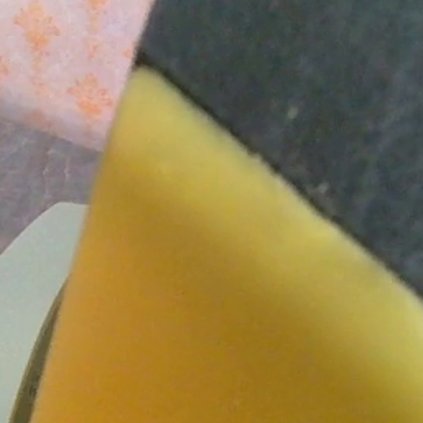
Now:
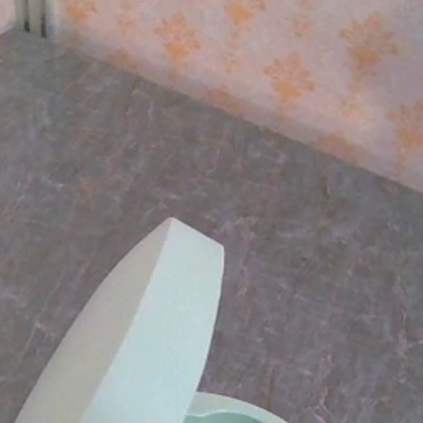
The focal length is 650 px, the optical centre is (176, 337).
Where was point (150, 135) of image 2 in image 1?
[67, 194]
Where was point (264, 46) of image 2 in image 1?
hidden
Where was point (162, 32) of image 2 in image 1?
[74, 91]
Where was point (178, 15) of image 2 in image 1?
[89, 76]
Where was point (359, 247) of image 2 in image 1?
hidden
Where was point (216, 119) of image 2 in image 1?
hidden
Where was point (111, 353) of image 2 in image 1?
moved
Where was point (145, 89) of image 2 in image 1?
[61, 148]
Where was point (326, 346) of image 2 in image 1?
hidden
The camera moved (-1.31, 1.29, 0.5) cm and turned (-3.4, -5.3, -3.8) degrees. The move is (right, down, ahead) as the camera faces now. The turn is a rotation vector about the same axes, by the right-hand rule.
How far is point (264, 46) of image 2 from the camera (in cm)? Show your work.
In image 1: hidden, so can't triangulate
Estimated depth: about 68.5 cm
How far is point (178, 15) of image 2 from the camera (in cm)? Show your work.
In image 1: (89, 76)
Lens distortion: small
With the camera's turn undone = (89, 76) rotated by (3.4, 5.3, 3.8) degrees = (167, 29)
Shift in y = 29 - 15 = 14 px
Pixels from centre = 29 - 337 = -308 px
Depth = (focal length * move down - pixels from centre * move ahead) / shift = (650 * 1.29 - (-308) * 0.5) / 14 = (838.5 - (-154)) / 14 = 992.5 / 14 = 70.9 cm
